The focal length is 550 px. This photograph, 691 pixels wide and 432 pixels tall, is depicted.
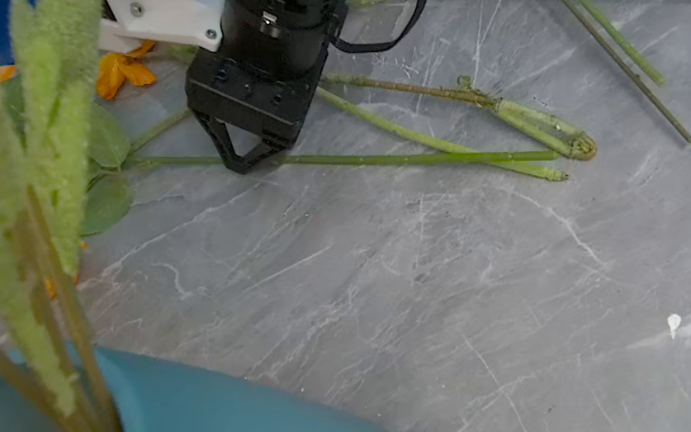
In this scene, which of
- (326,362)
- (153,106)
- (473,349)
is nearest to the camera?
(473,349)

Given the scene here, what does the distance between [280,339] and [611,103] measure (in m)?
0.27

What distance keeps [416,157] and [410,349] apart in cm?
12.8

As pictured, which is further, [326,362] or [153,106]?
[153,106]

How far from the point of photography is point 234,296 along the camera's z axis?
39.7 cm

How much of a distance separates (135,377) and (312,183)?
0.933 ft

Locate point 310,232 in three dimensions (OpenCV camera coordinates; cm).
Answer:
(-2.0, 1.1, 40.0)

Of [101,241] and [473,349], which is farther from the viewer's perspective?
[101,241]

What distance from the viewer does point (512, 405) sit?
303 mm

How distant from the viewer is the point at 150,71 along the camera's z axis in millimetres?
524

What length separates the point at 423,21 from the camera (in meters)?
0.45

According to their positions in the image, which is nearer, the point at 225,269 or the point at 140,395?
the point at 140,395

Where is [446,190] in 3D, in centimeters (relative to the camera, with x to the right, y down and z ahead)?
(7.1, -1.6, 37.8)

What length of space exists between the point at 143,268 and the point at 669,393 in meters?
0.36

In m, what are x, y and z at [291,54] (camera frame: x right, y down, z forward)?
(-0.027, -0.085, 0.332)

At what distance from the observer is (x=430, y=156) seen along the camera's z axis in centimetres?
38.9

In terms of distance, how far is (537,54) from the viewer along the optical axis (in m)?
0.40

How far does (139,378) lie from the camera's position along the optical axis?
14.2 centimetres

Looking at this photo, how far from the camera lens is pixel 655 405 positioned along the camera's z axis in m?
0.28

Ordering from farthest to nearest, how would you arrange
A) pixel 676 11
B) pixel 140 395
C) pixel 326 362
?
1. pixel 676 11
2. pixel 326 362
3. pixel 140 395

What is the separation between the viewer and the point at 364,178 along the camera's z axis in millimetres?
405

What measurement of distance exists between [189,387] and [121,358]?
0.70 inches

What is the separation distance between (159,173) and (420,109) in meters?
0.21
